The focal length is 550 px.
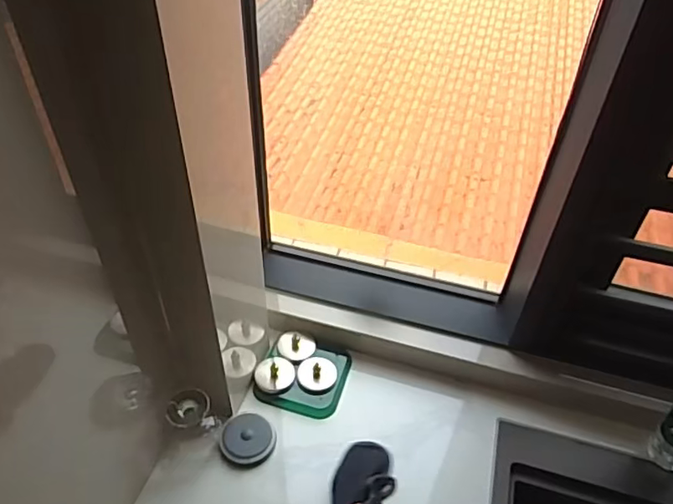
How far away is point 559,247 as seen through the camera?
0.807 m

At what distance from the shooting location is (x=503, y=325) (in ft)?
3.131

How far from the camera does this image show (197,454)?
850 millimetres

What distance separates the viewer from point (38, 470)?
0.774 metres

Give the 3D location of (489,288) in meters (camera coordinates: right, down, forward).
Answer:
(0.289, 0.070, 1.056)

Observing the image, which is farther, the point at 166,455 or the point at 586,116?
the point at 166,455

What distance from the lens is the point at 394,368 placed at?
0.993 m

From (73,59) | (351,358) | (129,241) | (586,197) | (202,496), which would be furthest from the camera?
(351,358)

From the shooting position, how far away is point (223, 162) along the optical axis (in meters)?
0.720

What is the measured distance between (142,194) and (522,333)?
64.8 centimetres

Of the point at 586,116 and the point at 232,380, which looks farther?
the point at 232,380

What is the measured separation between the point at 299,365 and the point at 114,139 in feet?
1.765

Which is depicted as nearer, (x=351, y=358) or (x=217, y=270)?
(x=217, y=270)

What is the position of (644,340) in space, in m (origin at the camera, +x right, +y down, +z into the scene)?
(0.510, 0.147, 0.927)

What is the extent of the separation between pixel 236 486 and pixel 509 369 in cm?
48.7

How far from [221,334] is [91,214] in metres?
0.424

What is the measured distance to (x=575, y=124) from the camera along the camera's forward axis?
0.722 metres

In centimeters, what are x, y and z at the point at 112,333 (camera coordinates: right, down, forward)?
(-41.1, 14.9, 100.6)

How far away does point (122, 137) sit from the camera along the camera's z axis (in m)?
0.555

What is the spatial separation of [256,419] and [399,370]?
270 mm

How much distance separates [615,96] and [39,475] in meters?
0.893

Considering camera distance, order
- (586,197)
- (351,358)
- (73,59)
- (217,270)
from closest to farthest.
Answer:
1. (73,59)
2. (586,197)
3. (217,270)
4. (351,358)

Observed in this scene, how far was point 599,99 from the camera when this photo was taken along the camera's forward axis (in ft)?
2.168
